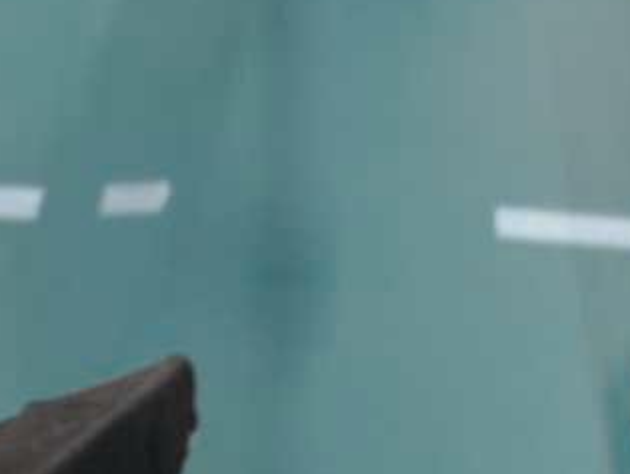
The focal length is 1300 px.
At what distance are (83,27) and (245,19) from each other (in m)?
0.08

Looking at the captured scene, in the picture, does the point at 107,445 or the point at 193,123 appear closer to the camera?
the point at 107,445

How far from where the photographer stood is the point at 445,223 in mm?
554

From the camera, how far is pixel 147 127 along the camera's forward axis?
1.935ft

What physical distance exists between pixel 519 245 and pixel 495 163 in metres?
0.05

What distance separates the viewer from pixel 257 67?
0.63m

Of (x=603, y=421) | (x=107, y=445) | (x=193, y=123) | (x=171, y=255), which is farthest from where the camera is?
(x=193, y=123)

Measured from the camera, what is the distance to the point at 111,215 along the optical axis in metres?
0.55

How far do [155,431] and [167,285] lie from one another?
1.252 ft

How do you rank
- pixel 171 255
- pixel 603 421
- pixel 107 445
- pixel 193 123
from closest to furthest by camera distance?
pixel 107 445 < pixel 603 421 < pixel 171 255 < pixel 193 123

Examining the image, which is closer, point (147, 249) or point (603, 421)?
point (603, 421)

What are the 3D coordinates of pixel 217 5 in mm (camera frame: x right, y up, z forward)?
(-49, 115, 665)

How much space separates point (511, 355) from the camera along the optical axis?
0.50 meters

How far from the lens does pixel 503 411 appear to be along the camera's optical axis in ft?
1.57

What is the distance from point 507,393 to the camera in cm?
48.5

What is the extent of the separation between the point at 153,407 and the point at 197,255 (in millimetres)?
395

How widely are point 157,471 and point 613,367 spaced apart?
38.2 cm

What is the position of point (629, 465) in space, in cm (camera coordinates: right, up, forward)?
(11.4, -8.3, 46.2)

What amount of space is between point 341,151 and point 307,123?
2.4cm

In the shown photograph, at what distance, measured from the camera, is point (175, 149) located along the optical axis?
580mm

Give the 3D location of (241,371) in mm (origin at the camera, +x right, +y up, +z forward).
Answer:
(-28, -50, 485)

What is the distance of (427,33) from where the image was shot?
659mm

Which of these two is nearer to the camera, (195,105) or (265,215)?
(265,215)
